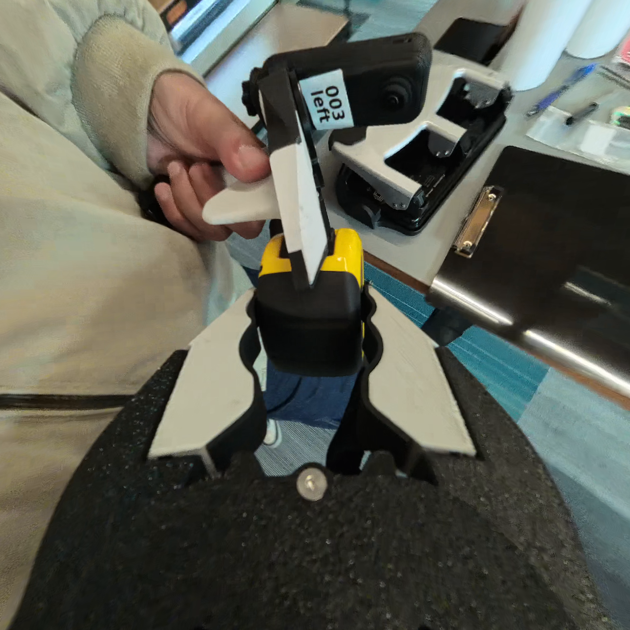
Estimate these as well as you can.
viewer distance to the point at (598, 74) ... 43 cm.
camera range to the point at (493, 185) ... 40 cm.
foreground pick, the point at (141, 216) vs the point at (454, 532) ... The point at (454, 532).
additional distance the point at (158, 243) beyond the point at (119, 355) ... 3 cm.
